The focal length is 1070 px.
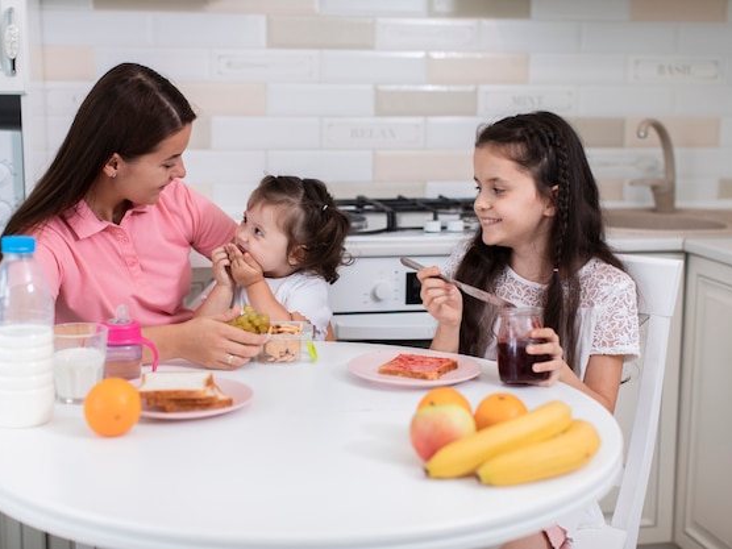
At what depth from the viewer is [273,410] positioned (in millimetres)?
1546

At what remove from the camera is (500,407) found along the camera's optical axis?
4.53 ft

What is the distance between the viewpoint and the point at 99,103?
2001 mm

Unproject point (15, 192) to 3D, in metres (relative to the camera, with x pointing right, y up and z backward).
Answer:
(-0.83, 0.19, -2.53)

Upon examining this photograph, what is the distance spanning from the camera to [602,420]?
152cm

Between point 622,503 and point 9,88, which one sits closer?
point 622,503

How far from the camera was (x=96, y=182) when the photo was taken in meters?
2.08

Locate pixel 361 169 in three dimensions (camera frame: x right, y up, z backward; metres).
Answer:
(-0.01, 0.31, -3.15)

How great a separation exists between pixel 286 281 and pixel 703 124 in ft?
5.49

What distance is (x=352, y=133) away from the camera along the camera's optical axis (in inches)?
123

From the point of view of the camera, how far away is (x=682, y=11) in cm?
328

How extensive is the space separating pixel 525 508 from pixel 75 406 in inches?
27.4

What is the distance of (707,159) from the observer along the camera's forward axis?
3.37 m

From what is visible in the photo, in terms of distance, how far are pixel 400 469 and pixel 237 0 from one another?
80.1 inches

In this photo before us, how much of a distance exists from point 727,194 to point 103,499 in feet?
8.80

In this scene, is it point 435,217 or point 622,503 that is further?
point 435,217

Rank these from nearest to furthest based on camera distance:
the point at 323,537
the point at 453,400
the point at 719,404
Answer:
the point at 323,537, the point at 453,400, the point at 719,404

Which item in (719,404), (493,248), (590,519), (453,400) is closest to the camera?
(453,400)

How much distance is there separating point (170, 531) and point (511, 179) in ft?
3.66

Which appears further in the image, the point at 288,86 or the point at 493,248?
the point at 288,86

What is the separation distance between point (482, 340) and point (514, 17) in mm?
1372

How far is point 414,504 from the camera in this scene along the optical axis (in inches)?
46.9

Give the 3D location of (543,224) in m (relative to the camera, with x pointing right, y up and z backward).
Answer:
(0.35, 0.10, -2.10)
